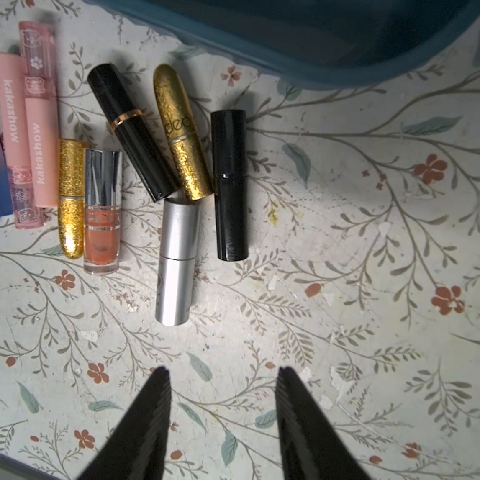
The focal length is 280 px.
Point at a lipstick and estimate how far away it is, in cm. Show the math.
Pixel: (123, 114)
Opposite edges: (118, 138), (146, 123)
Span in the image = sqrt((146 - 118)^2 + (138 - 123)^2) = 32 px
True span ≈ 1.8 cm
Depth = focal length * true span / span in the image = 280 * 1.8 / 32 = 15.8 cm
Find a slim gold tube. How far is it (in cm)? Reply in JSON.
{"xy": [168, 86], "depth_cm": 15.8}
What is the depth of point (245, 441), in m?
0.212
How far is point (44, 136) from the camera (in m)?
0.179
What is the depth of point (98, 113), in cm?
18.5
